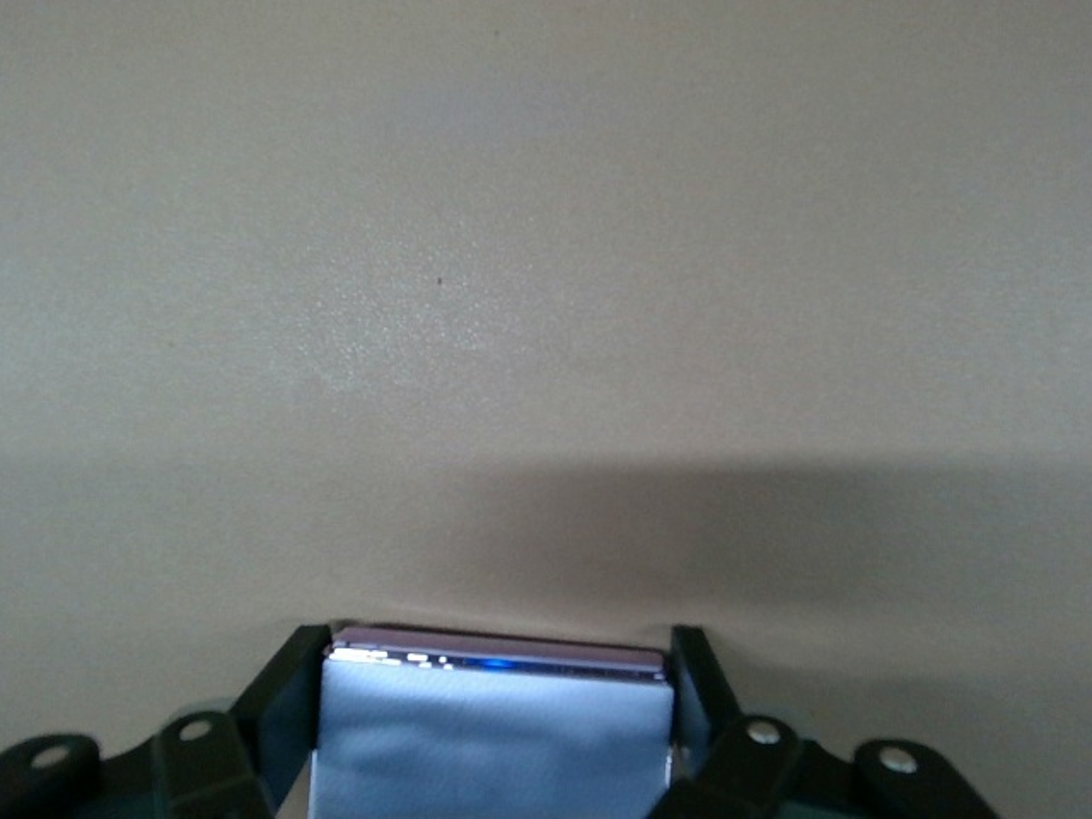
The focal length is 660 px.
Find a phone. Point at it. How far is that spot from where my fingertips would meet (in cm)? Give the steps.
Where the fingertips would meet: pixel (506, 652), depth ≈ 16.4 cm
Phone: pixel (441, 726), depth ≈ 13.8 cm
Ahead = object depth − fingertip depth = 13.8 − 16.4 = -2.6 cm
Right of the fingertips ≈ -1.2 cm
Down from the fingertips ≈ 0.6 cm
Total distance = √(ahead² + right² + down²) = √((-2.6)² + (-1.2)² + 0.6²) = 2.9 cm
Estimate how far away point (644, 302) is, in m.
0.15
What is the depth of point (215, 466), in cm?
15.9
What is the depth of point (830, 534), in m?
0.15
